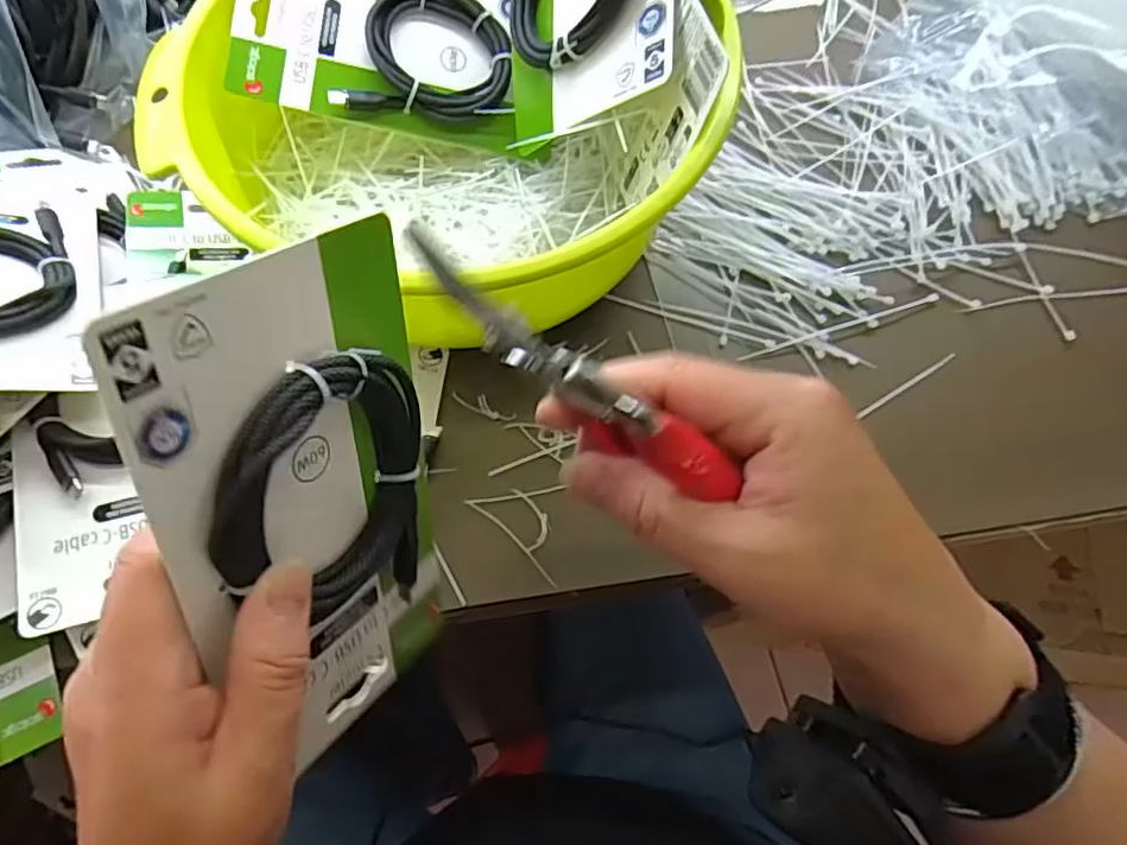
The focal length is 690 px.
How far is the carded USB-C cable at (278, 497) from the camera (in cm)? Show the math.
Endpoints: (157, 294), (321, 754)
Real size ~ 15.5 cm
Size in pixels = sqrt((321 - 157)**2 + (754 - 294)**2) = 488 px
Depth = focal length * real size / size in pixels = 690 * 15.5 / 488 = 21.9 cm
